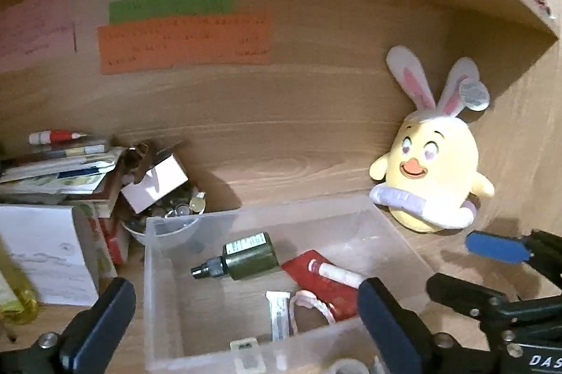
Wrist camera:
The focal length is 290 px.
Horizontally in the image, is the red packet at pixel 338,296 on the left or the right of the dark green bottle at pixel 247,256? right
With the red packet as the goal, is the required motion of the yellow-green bottle at pixel 10,290 to the left or to the right in the image? right
Is the dark green bottle at pixel 247,256 too wide to fit between the fingers when they open to 0.73in? Reply YES or NO. YES
